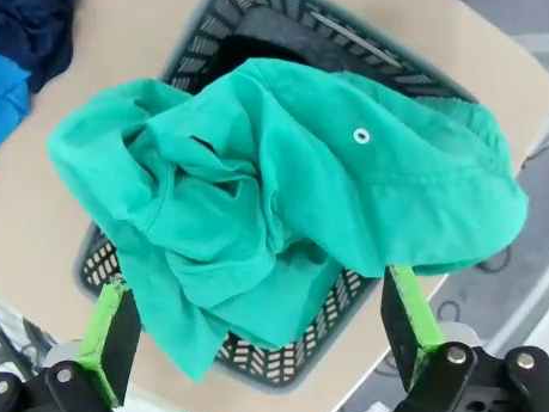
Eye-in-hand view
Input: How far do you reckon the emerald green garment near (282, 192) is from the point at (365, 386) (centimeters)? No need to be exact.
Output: about 157 cm
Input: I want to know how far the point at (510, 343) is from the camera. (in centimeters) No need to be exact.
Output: about 147 cm
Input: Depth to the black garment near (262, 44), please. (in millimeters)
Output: about 390 mm
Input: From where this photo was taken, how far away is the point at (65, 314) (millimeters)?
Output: about 511 mm
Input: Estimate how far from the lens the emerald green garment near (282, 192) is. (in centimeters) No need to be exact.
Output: about 23 cm
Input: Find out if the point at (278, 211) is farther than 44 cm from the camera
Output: no
